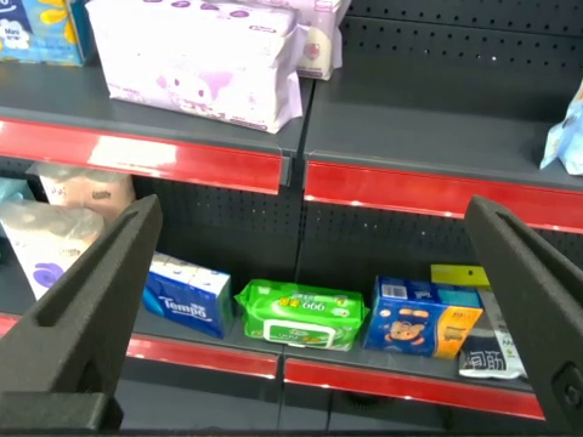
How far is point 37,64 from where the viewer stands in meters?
0.487

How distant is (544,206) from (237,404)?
0.788 meters

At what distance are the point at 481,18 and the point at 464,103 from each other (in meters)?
0.150

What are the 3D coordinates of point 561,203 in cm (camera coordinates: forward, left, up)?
(37.8, -25.6, 1.4)

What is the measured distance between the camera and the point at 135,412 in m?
0.908

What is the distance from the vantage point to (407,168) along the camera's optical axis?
379 mm

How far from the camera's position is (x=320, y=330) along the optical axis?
612 millimetres

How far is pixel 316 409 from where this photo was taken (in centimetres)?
92.2

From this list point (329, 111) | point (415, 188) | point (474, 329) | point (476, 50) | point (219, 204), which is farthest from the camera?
point (219, 204)

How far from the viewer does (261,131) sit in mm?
409

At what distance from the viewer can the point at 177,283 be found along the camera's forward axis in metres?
0.575

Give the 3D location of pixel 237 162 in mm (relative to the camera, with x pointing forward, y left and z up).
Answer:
(383, 52, 54)

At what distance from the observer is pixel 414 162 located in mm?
380

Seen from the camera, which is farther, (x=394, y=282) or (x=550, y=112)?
(x=394, y=282)

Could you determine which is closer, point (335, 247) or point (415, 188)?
point (415, 188)

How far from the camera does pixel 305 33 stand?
1.290 ft

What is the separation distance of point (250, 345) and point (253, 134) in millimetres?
388

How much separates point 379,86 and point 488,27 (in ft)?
0.624

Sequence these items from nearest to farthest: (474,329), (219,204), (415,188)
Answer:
(415,188), (474,329), (219,204)

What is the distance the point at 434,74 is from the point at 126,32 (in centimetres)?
39.6

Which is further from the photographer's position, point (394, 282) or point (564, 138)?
point (394, 282)

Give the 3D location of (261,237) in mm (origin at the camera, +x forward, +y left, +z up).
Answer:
(823, 62, -40)

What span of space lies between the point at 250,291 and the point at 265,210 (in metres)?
0.207
